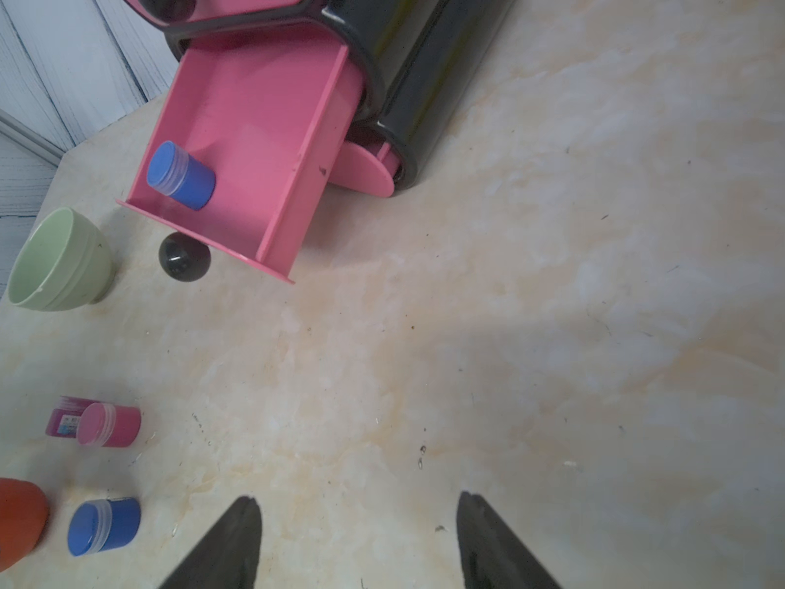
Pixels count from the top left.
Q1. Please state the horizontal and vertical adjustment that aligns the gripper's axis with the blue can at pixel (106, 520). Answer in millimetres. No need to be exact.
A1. 185 to the left, then 145 down

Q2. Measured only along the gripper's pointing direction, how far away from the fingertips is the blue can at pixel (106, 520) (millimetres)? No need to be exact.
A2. 87

